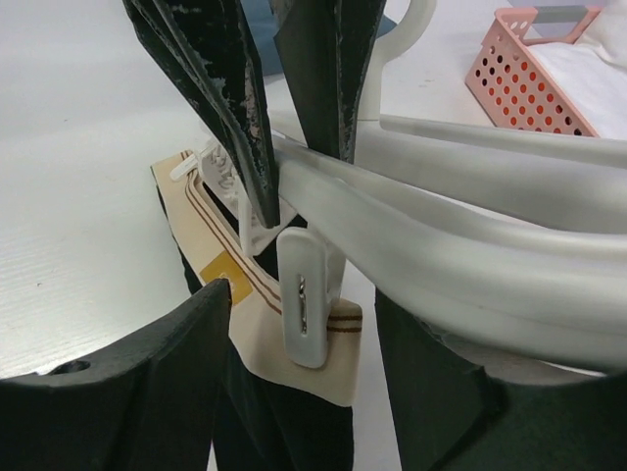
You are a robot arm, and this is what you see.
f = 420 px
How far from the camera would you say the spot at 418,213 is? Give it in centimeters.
8.6 cm
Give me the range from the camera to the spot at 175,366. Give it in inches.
3.4 in
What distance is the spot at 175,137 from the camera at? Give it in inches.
14.6 in
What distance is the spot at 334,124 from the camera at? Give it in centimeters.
11.8 cm
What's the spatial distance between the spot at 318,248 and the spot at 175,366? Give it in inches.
1.9 in
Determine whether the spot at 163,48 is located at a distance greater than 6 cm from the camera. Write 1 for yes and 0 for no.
1
